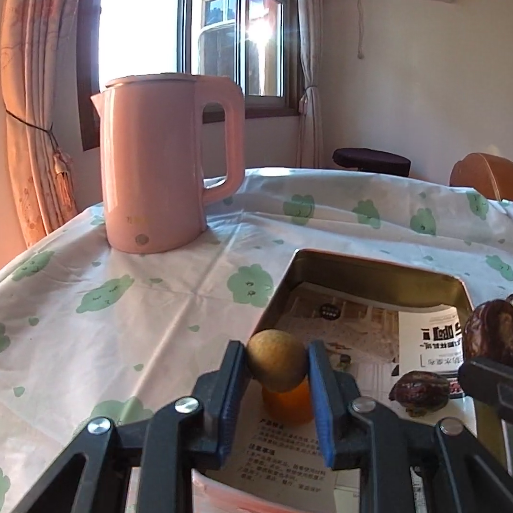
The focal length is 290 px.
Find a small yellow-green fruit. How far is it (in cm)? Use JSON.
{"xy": [277, 358], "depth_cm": 10.8}
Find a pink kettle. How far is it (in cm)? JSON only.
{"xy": [154, 194], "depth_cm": 30.8}
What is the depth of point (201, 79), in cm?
27.6
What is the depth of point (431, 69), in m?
1.686
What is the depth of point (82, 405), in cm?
15.4
